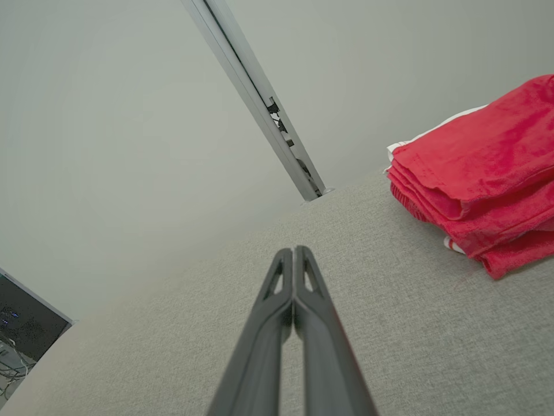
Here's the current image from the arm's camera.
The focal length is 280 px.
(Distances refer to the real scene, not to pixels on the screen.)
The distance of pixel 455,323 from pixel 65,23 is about 33.1 inches.
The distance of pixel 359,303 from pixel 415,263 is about 2.2 inches.
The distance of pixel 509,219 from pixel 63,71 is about 33.2 inches.
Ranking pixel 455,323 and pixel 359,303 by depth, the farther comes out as pixel 359,303.
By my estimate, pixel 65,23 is 24.2 inches from the camera.
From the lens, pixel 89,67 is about 25.7 inches away.
